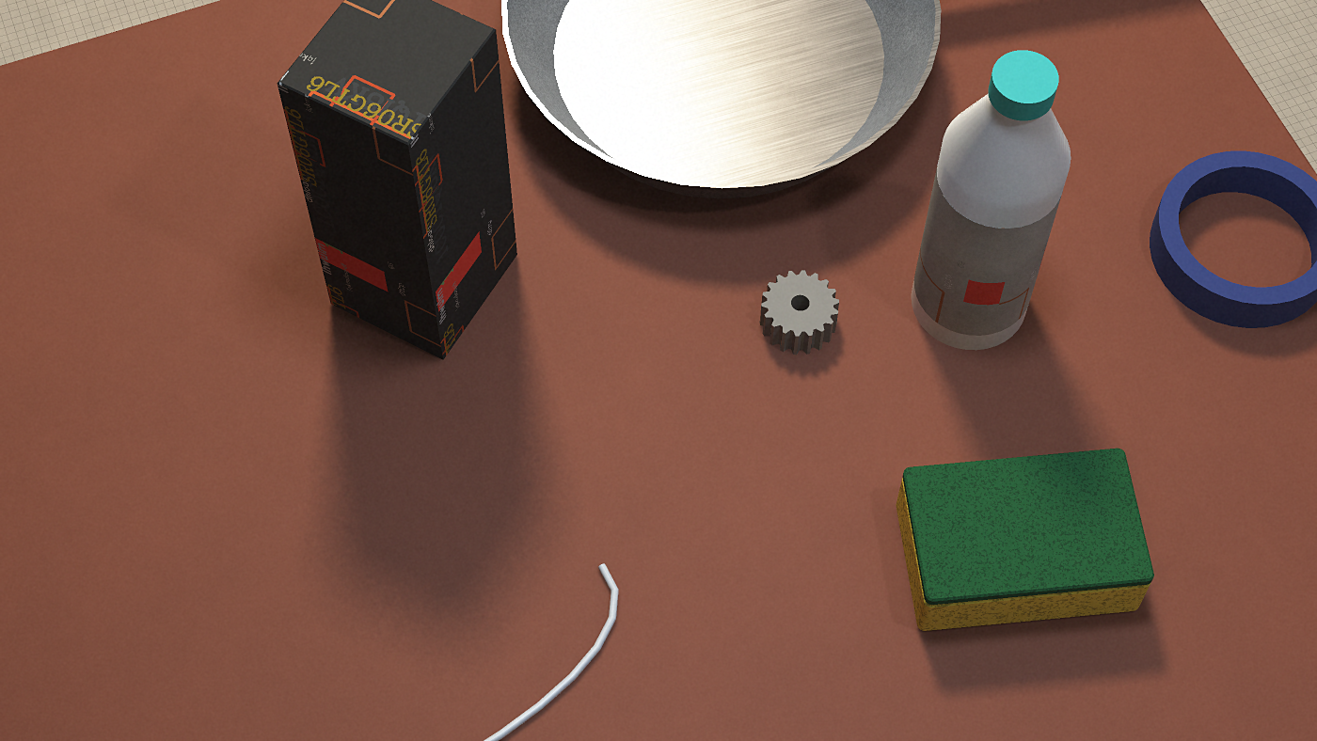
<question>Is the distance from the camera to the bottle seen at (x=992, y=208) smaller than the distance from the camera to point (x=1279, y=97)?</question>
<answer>yes</answer>
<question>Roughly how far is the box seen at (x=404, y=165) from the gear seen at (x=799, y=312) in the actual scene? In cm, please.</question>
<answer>24.3</answer>
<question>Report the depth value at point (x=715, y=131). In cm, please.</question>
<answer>117.6</answer>
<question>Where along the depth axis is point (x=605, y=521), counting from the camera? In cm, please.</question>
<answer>106.3</answer>
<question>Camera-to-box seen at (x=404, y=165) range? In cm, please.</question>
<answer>95.9</answer>
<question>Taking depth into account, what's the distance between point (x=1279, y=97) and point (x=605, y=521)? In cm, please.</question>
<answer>151.7</answer>
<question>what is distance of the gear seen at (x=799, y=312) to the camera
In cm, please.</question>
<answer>110.2</answer>
